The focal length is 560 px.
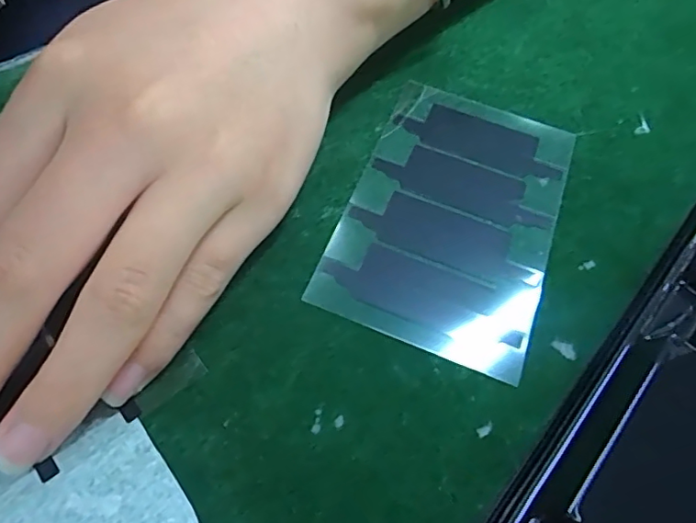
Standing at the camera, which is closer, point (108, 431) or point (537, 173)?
point (108, 431)

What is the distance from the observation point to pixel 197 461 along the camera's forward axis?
0.130 meters

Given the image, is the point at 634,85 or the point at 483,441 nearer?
the point at 483,441

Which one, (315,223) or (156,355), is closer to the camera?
(156,355)

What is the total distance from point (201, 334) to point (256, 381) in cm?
1.9

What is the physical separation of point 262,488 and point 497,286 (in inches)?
3.25

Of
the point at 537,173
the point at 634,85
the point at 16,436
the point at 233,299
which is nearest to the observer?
the point at 16,436

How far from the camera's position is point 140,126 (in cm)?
12.0

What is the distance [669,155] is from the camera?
0.193 metres

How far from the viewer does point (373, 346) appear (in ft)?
0.486

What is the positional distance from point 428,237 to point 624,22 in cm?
13.9

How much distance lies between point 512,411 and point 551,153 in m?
0.089

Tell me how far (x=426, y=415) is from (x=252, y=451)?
0.044m

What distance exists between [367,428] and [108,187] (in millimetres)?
83

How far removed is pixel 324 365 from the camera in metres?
0.144

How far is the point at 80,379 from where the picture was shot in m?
0.119

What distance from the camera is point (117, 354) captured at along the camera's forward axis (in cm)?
12.0

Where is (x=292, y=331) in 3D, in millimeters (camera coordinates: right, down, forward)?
(-15, 18, 148)

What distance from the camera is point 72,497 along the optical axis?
0.406 ft

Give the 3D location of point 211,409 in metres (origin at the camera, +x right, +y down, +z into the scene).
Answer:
(-0.033, 0.036, 0.136)

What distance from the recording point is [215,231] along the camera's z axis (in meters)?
0.135

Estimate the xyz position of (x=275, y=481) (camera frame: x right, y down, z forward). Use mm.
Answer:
(-17, 51, 130)

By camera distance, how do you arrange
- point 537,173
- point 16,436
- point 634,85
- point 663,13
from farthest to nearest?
1. point 663,13
2. point 634,85
3. point 537,173
4. point 16,436
